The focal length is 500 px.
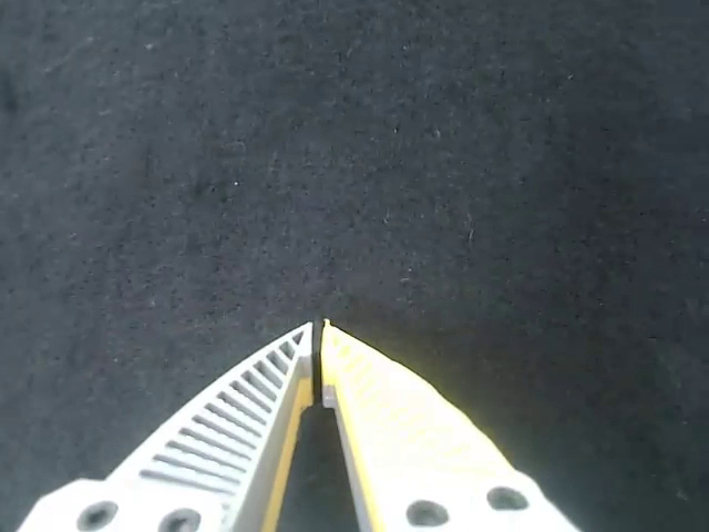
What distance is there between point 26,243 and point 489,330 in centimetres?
13.5

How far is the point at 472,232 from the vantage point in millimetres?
149

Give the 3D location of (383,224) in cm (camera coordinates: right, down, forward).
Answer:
(1.2, -1.0, 14.9)

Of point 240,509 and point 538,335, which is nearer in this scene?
point 240,509

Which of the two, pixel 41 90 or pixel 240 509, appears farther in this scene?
pixel 41 90

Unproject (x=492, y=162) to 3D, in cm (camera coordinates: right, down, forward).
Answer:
(4.5, -2.9, 15.3)

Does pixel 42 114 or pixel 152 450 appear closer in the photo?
pixel 152 450

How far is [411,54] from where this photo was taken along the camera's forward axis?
0.516 ft

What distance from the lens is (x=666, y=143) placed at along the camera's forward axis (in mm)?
156

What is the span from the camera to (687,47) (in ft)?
0.530

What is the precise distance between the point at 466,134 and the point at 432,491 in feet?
0.363

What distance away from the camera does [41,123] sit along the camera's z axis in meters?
0.151

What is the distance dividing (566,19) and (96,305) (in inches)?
6.60

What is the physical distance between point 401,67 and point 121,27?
0.087m

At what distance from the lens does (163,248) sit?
0.478 ft

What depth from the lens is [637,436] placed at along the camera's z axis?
0.141 metres

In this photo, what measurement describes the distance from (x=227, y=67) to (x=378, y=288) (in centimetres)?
8.2

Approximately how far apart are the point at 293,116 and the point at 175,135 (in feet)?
0.116

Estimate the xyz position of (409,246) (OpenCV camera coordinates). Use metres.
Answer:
(0.020, -0.004, 0.148)

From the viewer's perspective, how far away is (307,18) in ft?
0.519

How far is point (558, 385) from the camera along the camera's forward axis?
14.3cm
